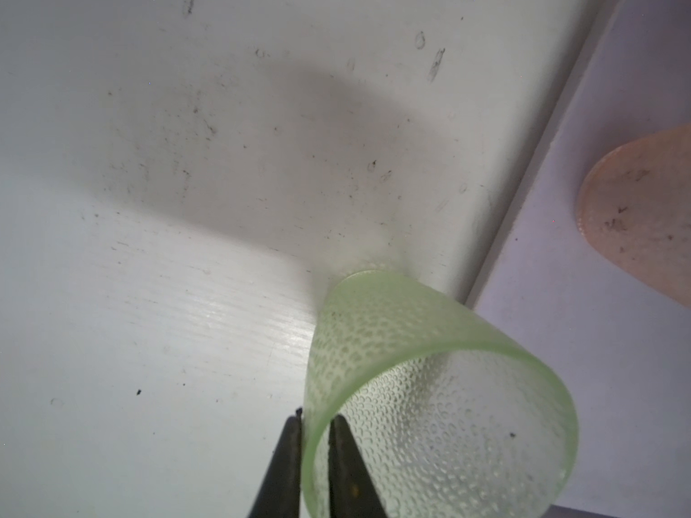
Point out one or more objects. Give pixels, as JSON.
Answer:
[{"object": "green glass", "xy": [422, 392]}]

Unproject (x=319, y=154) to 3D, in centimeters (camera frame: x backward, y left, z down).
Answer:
(-12.6, 1.1, -4.1)

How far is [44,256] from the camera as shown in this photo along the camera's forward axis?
0.390ft

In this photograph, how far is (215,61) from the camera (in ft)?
0.362

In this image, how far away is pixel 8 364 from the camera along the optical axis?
0.425 feet

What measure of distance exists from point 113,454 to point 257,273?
0.414 feet

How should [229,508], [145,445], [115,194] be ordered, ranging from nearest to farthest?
[115,194] → [145,445] → [229,508]

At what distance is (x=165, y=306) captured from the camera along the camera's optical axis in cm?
13.4

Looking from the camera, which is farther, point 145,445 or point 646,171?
point 145,445

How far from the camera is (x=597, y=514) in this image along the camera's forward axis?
21.9 centimetres

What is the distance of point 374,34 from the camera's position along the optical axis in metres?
0.117

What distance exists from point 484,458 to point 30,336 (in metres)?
0.195

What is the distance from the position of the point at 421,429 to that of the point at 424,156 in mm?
104

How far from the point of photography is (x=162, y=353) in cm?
14.1

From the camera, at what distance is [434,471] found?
11.3cm

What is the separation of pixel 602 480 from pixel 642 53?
0.730 ft

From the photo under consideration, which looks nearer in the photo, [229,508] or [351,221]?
[351,221]

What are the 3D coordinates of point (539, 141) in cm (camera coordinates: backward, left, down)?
(-13.7, -8.1, -4.6)
